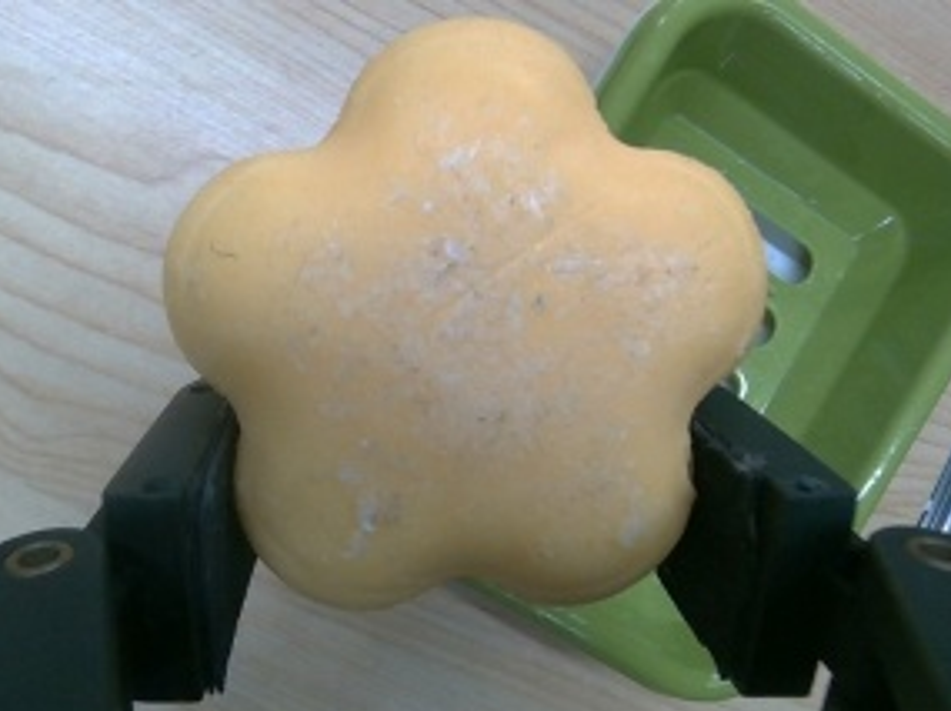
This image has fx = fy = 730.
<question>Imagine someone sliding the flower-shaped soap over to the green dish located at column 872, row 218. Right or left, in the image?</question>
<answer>right</answer>
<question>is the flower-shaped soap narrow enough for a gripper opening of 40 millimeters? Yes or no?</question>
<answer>no</answer>
